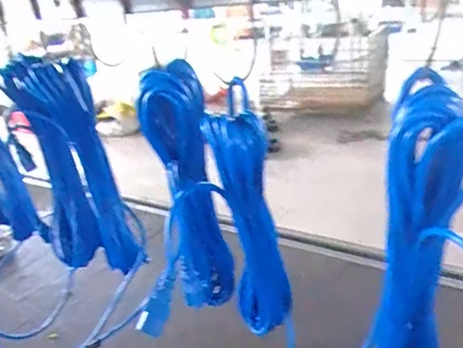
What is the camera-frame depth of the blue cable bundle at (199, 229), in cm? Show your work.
Edges: (163, 67), (207, 304)
Physical span across the line of sight ≈ 31.4 cm
Apparent span = √((207 - 163)² + (304 - 67)²) = 241 px
Focal length ≈ 480 px
Depth = focal length · physical span / apparent span = 480 · 31.4 / 241 = 62.5 cm
